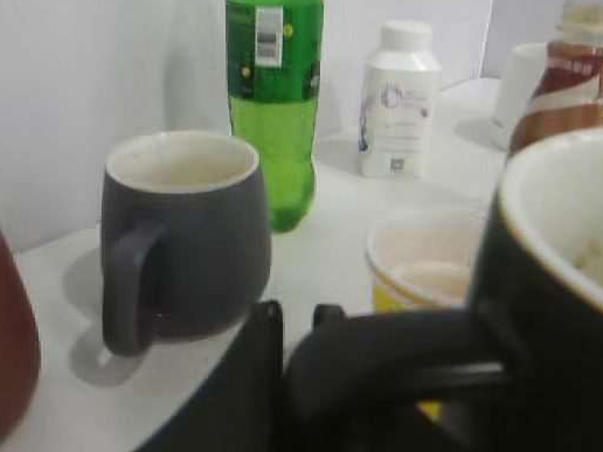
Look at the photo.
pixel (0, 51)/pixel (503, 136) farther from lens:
Pixel (503, 136)
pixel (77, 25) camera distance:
345mm
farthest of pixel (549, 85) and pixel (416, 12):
Pixel (416, 12)
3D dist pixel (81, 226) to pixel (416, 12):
429mm
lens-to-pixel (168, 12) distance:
389mm
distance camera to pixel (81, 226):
397mm
